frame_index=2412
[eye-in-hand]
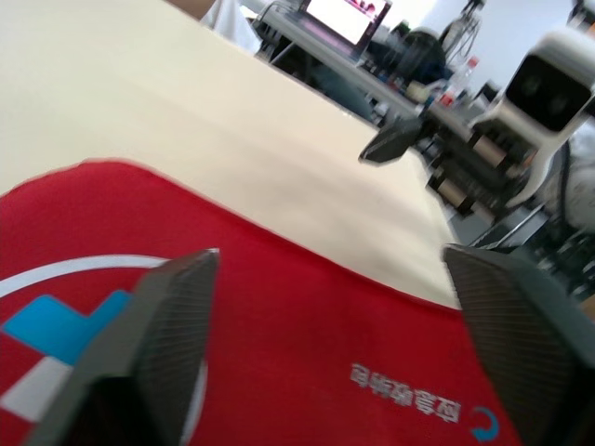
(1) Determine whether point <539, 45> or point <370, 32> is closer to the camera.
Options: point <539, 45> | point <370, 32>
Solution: point <539, 45>
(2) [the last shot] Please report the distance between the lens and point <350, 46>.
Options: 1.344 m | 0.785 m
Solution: 1.344 m
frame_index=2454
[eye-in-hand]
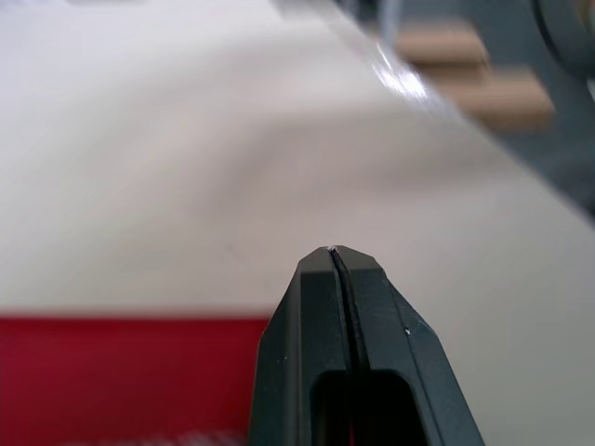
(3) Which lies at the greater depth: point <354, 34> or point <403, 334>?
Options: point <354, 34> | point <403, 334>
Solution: point <354, 34>
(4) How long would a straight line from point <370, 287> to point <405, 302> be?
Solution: 0.007 m
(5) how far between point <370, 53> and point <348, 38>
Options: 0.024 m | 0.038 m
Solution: 0.024 m
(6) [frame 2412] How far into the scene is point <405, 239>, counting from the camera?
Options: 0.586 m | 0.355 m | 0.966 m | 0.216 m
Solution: 0.355 m
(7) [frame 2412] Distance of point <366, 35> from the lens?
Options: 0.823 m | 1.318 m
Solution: 1.318 m
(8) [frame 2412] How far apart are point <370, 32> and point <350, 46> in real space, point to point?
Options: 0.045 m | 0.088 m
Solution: 0.088 m
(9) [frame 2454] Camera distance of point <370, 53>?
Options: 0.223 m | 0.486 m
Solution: 0.223 m
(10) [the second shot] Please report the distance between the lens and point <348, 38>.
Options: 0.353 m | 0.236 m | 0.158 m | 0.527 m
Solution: 0.236 m
